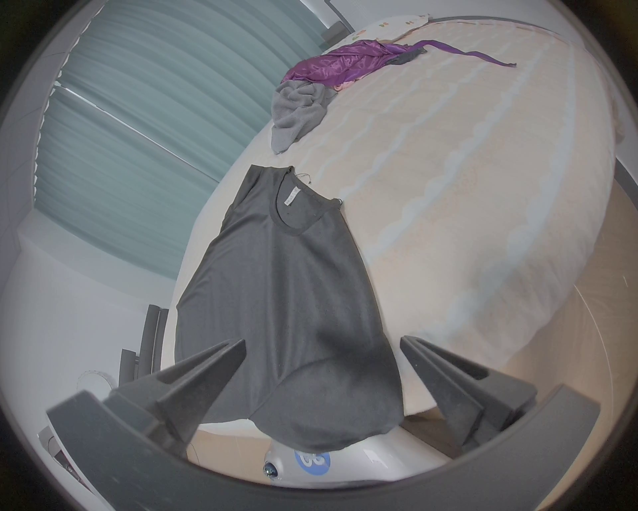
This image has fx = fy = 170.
Input: how far is it the spot at pixel (450, 142) to the spot at pixel (206, 280)
Report lengths in centimetres. Answer in JSON.
Output: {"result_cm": 50.9}
Input: Tell me the distance from the camera to the spot at pixel (450, 142). Report lengths in centimetres. Answer in JSON.
Output: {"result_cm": 12.0}
Input: Farther one, the spot at pixel (206, 280) or the spot at pixel (307, 278)? Answer in JSON.
Output: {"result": "spot at pixel (206, 280)"}
Input: What is the depth value of the spot at pixel (356, 130)? Report lengths in centimetres. Answer in JSON.
Output: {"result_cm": 22.7}
